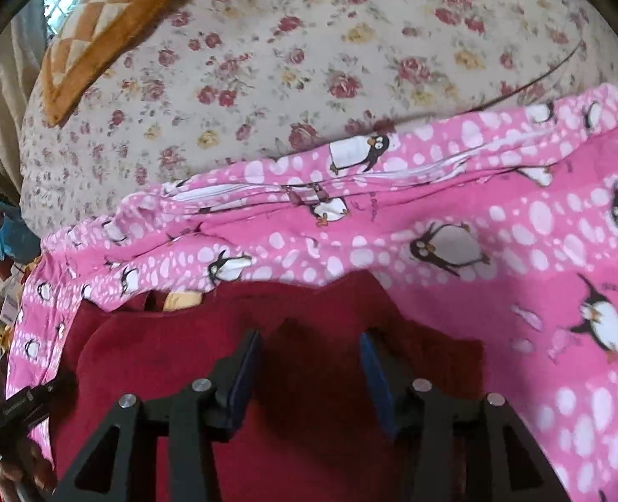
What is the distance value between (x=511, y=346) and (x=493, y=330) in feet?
0.048

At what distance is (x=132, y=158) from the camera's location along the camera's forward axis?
0.884 ft

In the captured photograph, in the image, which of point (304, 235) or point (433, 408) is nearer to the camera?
point (433, 408)

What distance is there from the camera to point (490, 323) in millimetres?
110

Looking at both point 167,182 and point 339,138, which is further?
point 167,182

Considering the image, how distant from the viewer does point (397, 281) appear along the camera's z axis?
15.6 cm

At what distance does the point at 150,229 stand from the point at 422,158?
300mm

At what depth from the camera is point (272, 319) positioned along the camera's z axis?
0.151 m

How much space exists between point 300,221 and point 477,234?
140 mm

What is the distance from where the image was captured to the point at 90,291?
0.353 m

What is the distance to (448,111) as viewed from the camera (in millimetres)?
163

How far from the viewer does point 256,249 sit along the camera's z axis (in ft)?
0.739

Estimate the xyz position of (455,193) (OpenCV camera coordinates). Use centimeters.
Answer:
(11.3, -4.7, 17.5)

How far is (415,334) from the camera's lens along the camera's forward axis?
0.125 metres

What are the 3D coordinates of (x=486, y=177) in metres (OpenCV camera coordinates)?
(0.139, -0.061, 0.163)

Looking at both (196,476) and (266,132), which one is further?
(266,132)
